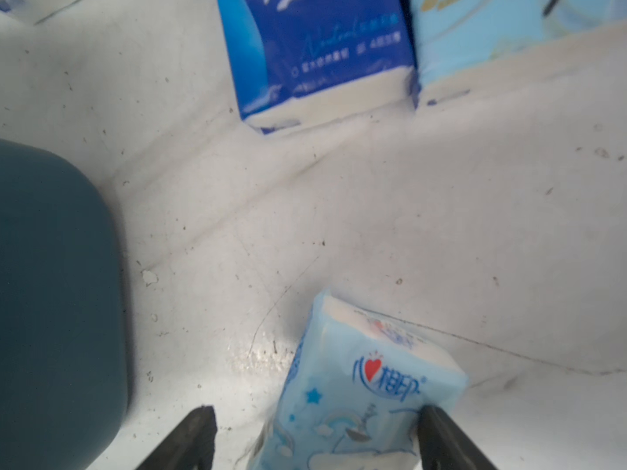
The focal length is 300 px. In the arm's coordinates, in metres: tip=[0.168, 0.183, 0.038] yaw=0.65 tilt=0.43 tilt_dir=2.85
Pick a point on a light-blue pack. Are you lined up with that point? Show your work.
Light-blue pack: at (335, 456)
Spot straight below the gripper: (319, 424)
Gap right in the image ≈ 0.006 m
Gap up in the image ≈ -0.007 m
Image right, in the arm's axes = (cos(yaw), sin(yaw)) = (cos(0.65), sin(0.65)) = (0.796, 0.605)
Image up, in the arm's axes = (-sin(yaw), cos(yaw)) = (-0.605, 0.796)
Move = gap right * image right + gap up * image up = 0.006 * (0.796, 0.605) + (-0.007) * (-0.605, 0.796) = (0.009, -0.002) m
Goal = tip + move = (0.168, 0.183) + (0.009, -0.002) = (0.177, 0.181) m
Distance to move = sqrt(0.009^2 + (-0.002)^2) = 0.009 m
Lined up (within 0.02 m)? 0.009 < 0.02, so yes
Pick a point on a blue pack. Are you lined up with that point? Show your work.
Blue pack: at (306, 42)
Spot straight below the gripper: (319, 424)
Gap right in the image ≈ -0.003 m
Gap up in the image ≈ 0.105 m
Image right, in the arm's axes = (cos(yaw), sin(yaw)) = (cos(0.65), sin(0.65)) = (0.796, 0.605)
Image up, in the arm's axes = (-sin(yaw), cos(yaw)) = (-0.605, 0.796)
Move = gap right * image right + gap up * image up = -0.003 * (0.796, 0.605) + 0.105 * (-0.605, 0.796) = (-0.066, 0.082) m
Goal = tip + move = (0.168, 0.183) + (-0.066, 0.082) = (0.102, 0.265) m
Distance to move = sqrt((-0.066)^2 + 0.082^2) = 0.105 m
Lined up (within 0.02 m)? 0.105 >= 0.02, so no
